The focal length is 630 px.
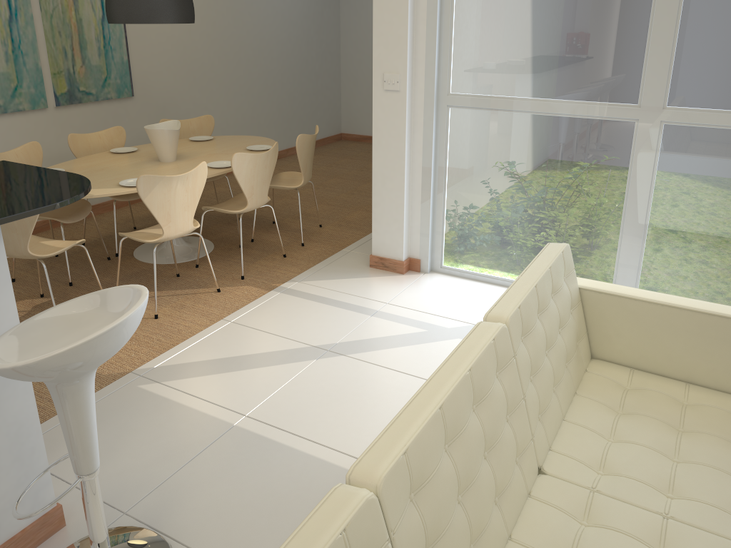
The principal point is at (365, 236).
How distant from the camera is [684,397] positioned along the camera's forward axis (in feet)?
7.65

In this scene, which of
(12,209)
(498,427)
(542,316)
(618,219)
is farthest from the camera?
(618,219)

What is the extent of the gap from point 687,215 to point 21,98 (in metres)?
4.94

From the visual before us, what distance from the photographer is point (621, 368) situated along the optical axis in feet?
8.16

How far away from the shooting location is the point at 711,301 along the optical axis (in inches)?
146

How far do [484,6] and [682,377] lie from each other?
2.49 m

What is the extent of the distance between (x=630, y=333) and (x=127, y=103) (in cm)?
511

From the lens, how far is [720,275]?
365cm

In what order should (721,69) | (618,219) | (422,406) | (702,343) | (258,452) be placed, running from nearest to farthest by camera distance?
(422,406), (702,343), (258,452), (721,69), (618,219)

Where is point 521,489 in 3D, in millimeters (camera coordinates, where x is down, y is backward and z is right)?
(715, -1785, 441)

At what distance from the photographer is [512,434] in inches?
69.9

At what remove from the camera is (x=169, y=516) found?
2.35 m

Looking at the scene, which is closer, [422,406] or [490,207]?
[422,406]

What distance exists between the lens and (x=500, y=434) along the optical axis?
5.59 ft

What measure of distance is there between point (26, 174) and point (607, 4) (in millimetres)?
3061

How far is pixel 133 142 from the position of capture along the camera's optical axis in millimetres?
6139

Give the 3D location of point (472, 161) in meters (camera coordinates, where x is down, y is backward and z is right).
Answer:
(-0.50, -4.21, 0.71)

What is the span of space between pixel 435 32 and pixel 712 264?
2168mm

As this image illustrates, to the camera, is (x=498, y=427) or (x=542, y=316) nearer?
(x=498, y=427)

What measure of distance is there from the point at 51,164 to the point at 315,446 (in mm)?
3965

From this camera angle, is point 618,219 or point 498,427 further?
point 618,219

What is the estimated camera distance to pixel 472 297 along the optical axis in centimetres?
418

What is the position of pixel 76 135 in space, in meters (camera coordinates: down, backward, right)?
(-0.79, -4.91, -2.25)
